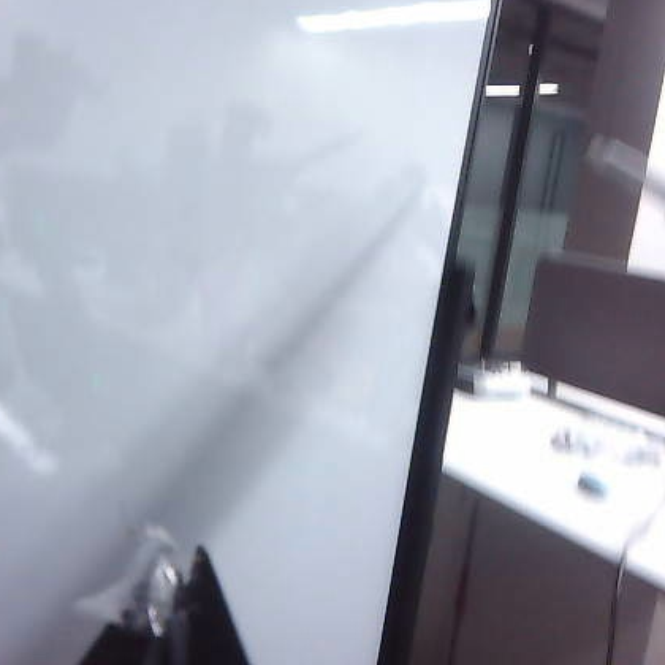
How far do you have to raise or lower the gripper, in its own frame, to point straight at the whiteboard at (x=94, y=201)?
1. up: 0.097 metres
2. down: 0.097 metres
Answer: 2
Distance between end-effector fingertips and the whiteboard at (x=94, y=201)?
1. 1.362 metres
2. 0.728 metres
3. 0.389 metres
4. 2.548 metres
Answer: 3
